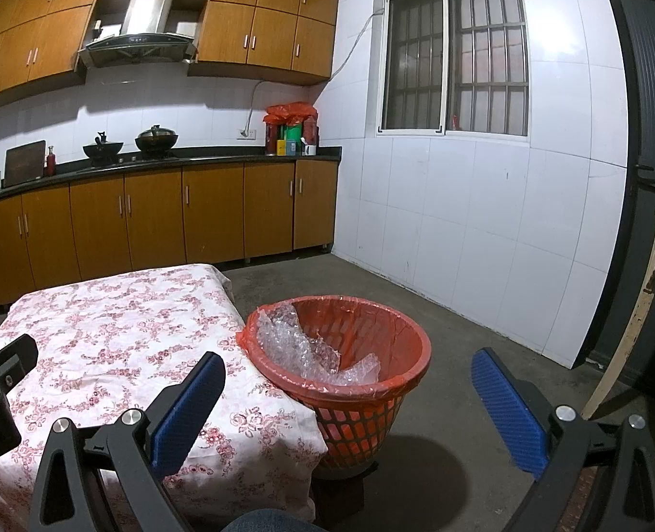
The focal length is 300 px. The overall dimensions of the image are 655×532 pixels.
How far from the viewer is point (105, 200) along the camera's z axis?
135.5cm

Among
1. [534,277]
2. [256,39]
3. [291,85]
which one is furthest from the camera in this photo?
[291,85]

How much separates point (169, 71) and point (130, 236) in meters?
1.33

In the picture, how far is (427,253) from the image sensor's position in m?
1.65

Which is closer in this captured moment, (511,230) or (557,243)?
(557,243)

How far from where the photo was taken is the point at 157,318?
1.459 ft

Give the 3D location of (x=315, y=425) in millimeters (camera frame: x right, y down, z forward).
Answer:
(-16, 182, 304)

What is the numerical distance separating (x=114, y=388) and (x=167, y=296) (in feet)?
0.88

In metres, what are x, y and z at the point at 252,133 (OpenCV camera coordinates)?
(-0.643, -1.108, 2.275)

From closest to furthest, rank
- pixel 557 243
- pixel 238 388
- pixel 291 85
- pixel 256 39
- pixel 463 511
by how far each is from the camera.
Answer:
1. pixel 238 388
2. pixel 463 511
3. pixel 557 243
4. pixel 256 39
5. pixel 291 85

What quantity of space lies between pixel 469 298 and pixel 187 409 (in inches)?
62.50

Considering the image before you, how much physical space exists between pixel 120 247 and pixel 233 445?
68.34 inches

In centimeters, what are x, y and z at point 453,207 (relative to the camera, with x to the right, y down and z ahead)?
(66.2, -31.4, 144.8)

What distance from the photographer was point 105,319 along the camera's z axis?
1.369 feet

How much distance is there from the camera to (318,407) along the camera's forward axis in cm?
32.4

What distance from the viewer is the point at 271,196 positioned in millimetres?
1988

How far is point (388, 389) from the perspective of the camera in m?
0.32

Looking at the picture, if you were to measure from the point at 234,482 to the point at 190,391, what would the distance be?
23.3cm

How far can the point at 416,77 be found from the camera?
1.70 metres

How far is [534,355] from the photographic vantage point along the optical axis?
3.651 ft

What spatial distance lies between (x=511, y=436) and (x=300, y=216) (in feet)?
7.07

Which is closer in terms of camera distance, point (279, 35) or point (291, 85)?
point (279, 35)

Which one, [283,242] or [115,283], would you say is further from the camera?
[283,242]
